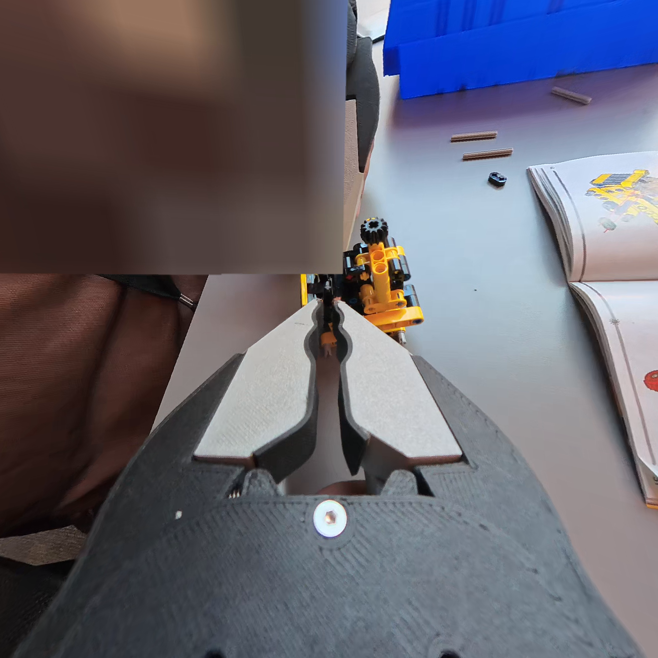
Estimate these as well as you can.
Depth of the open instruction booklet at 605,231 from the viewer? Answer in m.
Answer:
0.167 m
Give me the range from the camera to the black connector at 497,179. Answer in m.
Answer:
0.226 m
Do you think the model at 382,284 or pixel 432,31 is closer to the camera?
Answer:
the model at 382,284
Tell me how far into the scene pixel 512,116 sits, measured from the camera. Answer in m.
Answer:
0.269 m
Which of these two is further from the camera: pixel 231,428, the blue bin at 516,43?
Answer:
the blue bin at 516,43
